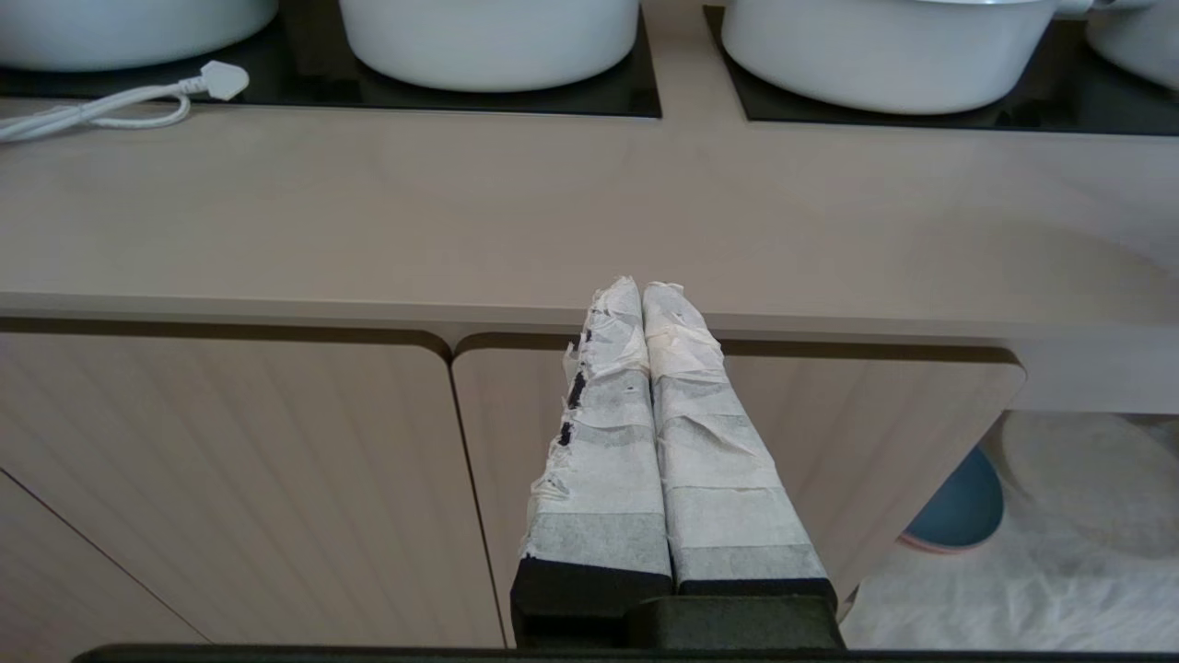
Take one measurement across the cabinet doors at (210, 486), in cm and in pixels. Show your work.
True span ≈ 42.4 cm
Edges: (19, 483), (471, 491)
Span in the image = √((471 − 19)² + (491 − 483)²) = 452 px
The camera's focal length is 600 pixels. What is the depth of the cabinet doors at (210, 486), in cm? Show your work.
Depth = focal length × true span ÷ span in the image = 600 × 42.4 ÷ 452 = 56.3 cm
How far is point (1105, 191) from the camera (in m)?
0.510
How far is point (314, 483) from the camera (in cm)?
53.0
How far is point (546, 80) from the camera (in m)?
0.592
